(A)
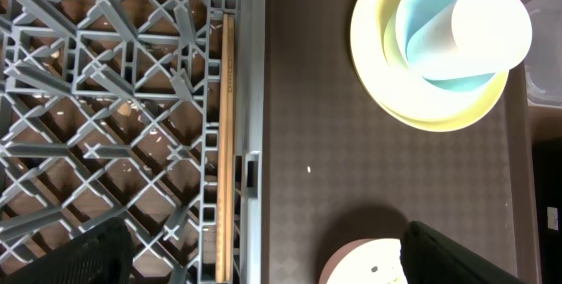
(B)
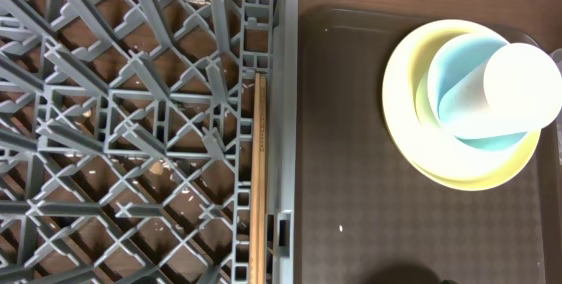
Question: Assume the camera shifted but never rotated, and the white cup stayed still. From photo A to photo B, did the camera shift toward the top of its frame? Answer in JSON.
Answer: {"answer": "yes"}

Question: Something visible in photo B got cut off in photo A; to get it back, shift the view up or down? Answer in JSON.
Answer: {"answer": "up"}

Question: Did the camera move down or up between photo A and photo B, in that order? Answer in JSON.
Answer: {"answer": "up"}

